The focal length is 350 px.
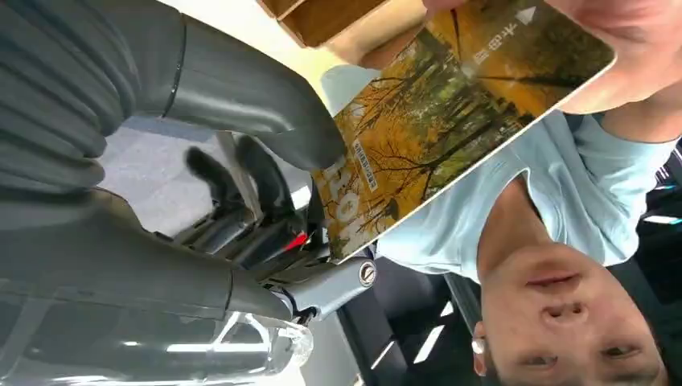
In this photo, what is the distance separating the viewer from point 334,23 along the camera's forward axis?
25.5cm

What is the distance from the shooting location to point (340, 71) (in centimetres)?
56.4

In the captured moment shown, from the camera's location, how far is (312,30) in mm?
262

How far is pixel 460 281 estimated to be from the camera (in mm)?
3084

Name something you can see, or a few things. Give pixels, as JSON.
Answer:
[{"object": "card", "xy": [450, 121]}]
